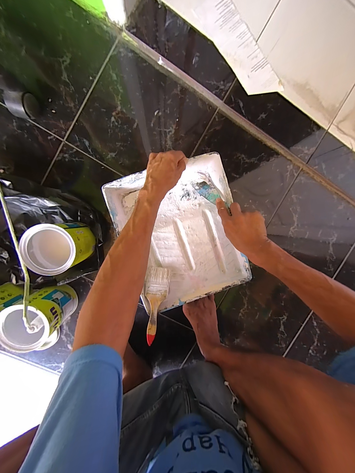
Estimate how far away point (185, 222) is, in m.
0.404
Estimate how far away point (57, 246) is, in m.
0.328
